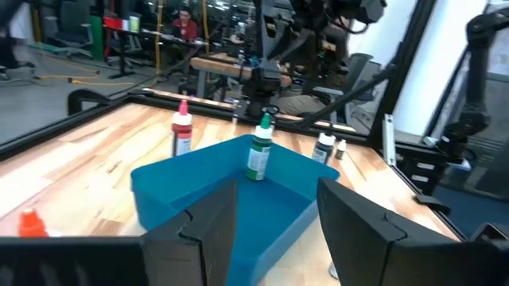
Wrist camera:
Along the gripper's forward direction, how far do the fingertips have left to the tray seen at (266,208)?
0.244 metres

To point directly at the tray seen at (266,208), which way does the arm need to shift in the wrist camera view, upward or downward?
down

